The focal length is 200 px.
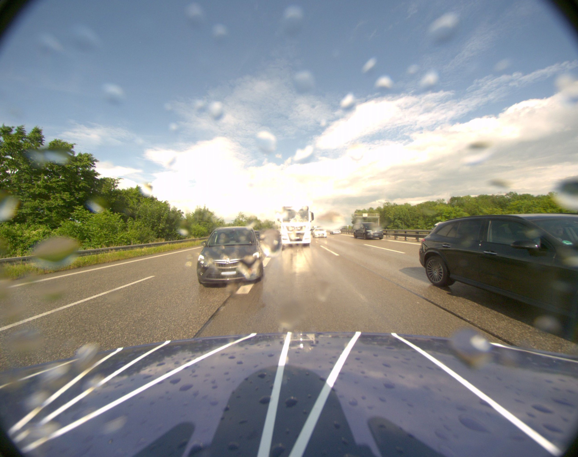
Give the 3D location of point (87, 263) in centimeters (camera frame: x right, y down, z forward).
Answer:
(-1008, 162, 1009)

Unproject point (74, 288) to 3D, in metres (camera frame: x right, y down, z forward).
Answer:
(-6.82, 1.81, 6.42)

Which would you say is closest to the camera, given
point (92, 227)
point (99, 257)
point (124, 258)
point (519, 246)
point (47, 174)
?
point (519, 246)

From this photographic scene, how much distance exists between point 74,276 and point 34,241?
20.1 ft

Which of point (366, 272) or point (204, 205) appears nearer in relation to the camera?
point (366, 272)

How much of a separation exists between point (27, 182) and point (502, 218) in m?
79.5

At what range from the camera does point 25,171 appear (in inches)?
565

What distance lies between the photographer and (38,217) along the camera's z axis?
51.5 feet

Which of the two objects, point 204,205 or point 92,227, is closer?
point 92,227

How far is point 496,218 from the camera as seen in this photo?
164 ft

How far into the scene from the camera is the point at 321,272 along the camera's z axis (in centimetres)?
747

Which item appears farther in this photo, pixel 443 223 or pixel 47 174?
pixel 443 223

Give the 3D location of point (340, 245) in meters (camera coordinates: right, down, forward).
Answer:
(4.30, 1.25, 17.27)

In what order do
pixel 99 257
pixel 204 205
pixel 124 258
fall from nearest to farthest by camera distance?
pixel 99 257 < pixel 124 258 < pixel 204 205

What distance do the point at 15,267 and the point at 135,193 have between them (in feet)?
76.3

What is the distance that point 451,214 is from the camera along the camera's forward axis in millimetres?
55496

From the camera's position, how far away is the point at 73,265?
9.43 metres

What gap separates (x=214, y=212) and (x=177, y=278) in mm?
37832

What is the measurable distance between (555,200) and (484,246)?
6682 cm

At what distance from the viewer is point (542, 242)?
4.11 meters

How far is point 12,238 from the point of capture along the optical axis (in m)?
11.0

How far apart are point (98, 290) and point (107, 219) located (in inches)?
463

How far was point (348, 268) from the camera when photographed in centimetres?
794
